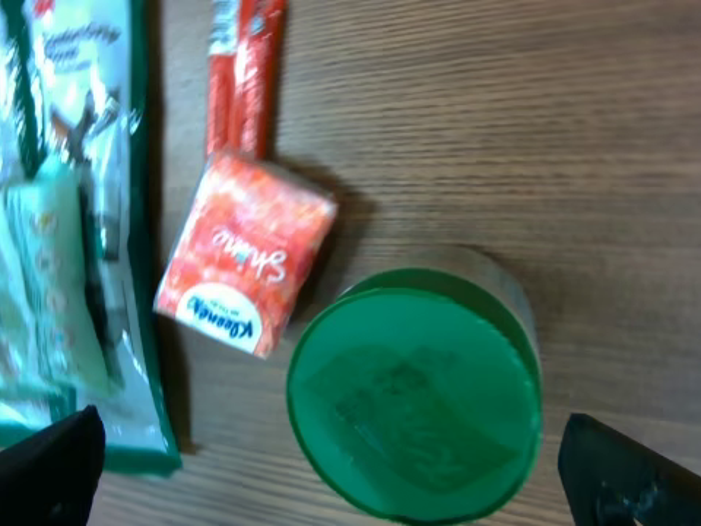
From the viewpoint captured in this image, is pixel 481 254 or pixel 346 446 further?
pixel 481 254

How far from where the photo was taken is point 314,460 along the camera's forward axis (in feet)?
0.422

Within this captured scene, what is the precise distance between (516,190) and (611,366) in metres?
0.075

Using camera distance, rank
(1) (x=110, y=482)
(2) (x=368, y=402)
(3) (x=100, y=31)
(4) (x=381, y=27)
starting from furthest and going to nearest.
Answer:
(1) (x=110, y=482) → (3) (x=100, y=31) → (4) (x=381, y=27) → (2) (x=368, y=402)

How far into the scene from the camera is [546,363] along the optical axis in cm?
18.8

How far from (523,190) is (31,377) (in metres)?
0.256

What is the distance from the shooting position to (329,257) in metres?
0.210

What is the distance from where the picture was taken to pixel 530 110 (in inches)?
6.90

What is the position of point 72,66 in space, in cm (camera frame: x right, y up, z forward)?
(-13.5, 9.5, 22.2)

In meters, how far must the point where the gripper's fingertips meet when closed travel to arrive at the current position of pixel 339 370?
0.028

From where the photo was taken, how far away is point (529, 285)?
0.608 feet

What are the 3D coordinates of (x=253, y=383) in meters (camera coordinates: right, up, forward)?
(-0.049, -0.060, 0.235)

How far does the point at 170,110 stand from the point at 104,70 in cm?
3.4

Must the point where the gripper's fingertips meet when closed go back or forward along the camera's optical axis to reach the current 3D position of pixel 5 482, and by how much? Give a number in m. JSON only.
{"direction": "back", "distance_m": 0.030}

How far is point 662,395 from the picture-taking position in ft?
0.579

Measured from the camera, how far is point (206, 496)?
0.257 metres

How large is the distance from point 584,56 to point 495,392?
0.414ft

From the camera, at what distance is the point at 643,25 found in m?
0.160

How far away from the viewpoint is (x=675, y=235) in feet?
0.548

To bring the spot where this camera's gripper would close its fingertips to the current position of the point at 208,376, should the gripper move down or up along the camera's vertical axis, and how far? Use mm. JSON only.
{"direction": "down", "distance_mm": 24}

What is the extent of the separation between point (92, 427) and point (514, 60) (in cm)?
17.4

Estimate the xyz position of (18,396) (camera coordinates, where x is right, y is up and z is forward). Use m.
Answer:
(-0.188, -0.076, 0.258)

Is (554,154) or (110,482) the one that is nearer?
(554,154)

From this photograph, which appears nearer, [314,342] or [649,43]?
[314,342]

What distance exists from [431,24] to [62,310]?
0.694ft

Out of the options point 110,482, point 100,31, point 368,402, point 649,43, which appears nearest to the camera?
point 368,402

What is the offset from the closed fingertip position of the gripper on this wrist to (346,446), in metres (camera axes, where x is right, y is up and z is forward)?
(0.003, -0.014, 0.030)
